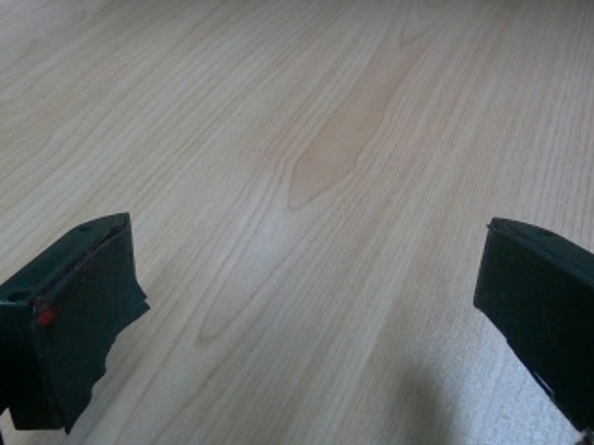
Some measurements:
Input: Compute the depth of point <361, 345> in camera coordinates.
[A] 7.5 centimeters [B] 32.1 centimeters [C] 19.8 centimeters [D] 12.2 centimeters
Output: [D]
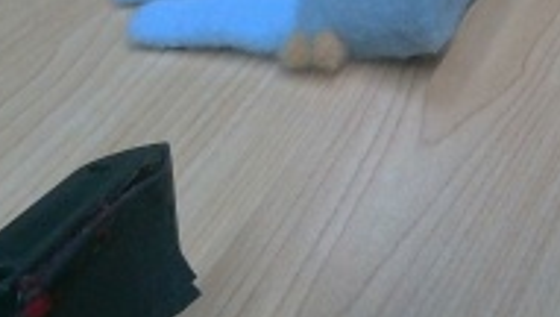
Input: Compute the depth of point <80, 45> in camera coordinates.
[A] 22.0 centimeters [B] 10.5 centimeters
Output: [A]
